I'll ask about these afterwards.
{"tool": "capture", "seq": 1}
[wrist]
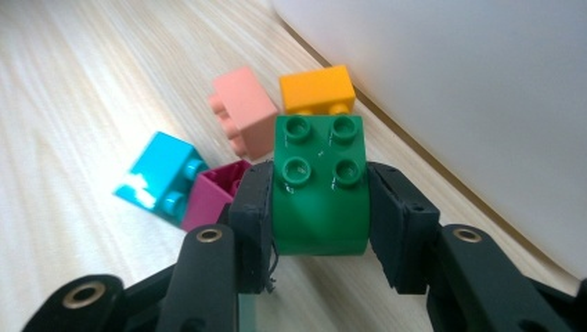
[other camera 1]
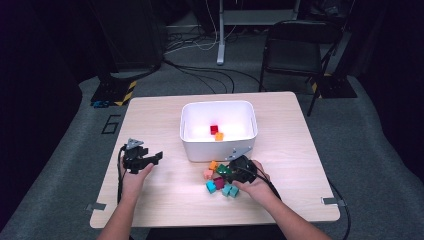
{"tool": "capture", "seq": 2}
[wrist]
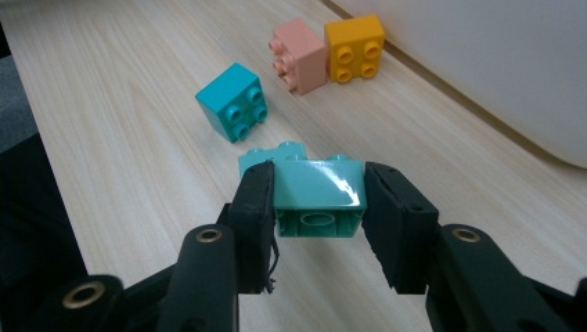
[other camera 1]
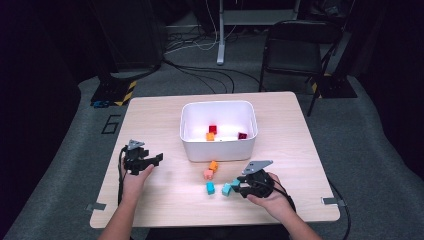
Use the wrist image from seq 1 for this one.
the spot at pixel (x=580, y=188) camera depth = 8.8 centimeters.
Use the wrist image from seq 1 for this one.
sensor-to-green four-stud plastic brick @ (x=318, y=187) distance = 9.4 centimeters.
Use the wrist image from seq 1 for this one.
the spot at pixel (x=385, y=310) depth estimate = 12.3 centimeters.
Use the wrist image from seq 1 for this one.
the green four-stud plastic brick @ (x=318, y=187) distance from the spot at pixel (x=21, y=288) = 14.4 centimeters.
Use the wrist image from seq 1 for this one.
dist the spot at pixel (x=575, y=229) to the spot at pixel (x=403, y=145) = 7.3 centimeters.
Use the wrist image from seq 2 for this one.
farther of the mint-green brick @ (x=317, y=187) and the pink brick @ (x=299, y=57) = The pink brick.
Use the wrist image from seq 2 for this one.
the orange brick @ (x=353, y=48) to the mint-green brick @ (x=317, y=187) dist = 11.1 centimeters.
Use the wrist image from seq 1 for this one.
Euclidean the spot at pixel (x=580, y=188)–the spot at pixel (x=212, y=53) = 18.5 centimeters.
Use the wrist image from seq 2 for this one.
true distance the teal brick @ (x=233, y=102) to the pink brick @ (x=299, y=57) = 4.5 centimeters.
